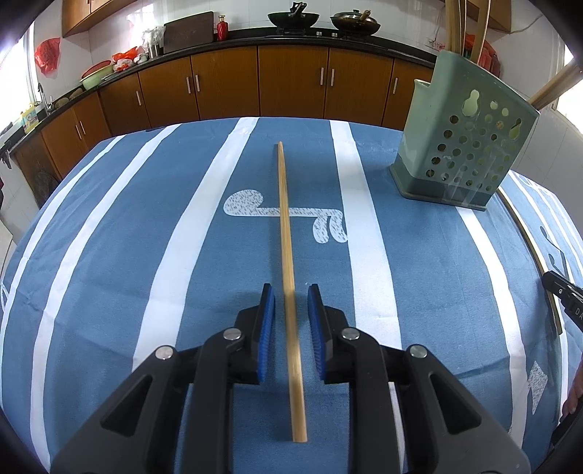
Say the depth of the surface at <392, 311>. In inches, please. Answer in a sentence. From the viewpoint of this photo, the surface at <392, 311> is 4.9 in away.
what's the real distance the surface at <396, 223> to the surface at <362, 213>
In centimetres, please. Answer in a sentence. Measured in 3D, the distance from the surface at <396, 223> to the surface at <362, 213> is 3.1 cm.
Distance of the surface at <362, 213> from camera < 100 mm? no
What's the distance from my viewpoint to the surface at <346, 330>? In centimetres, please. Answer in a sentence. The depth of the surface at <346, 330> is 7.8 cm.
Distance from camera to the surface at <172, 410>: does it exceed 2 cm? yes
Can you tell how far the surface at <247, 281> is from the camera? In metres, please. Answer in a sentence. The camera sees the surface at <247, 281> at a depth of 0.138 m.
